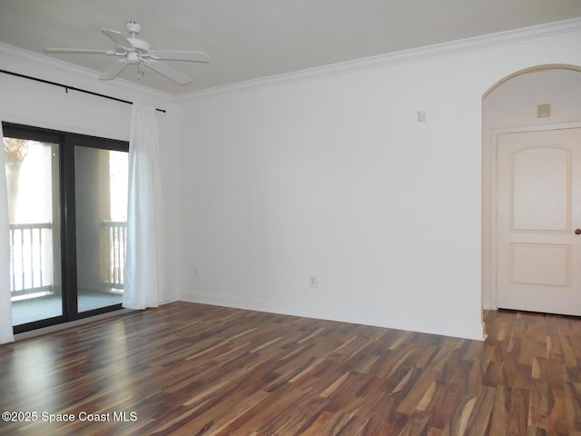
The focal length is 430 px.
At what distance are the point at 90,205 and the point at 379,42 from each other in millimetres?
3553

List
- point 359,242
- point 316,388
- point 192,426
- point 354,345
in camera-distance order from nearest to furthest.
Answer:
point 192,426
point 316,388
point 354,345
point 359,242

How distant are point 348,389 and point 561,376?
1.56 metres

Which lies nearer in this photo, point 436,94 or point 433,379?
point 433,379

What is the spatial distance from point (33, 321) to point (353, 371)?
326 centimetres

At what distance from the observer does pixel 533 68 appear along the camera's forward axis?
12.4ft

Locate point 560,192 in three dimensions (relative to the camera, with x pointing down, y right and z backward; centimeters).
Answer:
(-29, 303, -482)

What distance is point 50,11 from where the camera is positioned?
3.27 m

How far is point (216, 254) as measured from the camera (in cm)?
554

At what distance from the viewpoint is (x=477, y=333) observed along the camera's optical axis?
3.96 metres

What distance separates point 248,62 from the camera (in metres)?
4.46

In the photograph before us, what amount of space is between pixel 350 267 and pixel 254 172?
166cm

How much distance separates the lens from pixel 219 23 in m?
3.51

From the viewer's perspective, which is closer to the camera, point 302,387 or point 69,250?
point 302,387

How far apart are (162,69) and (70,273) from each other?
2.58 metres

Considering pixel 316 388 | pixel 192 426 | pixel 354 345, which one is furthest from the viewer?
pixel 354 345

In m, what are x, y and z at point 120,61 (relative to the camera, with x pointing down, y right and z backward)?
(-1.13, -1.23, -3.10)

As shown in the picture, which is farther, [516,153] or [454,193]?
[516,153]

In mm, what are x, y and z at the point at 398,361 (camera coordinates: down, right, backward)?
(1138, 864, -3418)

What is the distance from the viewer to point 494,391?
9.32ft

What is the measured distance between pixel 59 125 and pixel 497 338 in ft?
15.8

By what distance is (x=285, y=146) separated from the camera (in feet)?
16.4

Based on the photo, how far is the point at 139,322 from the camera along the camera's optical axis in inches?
182
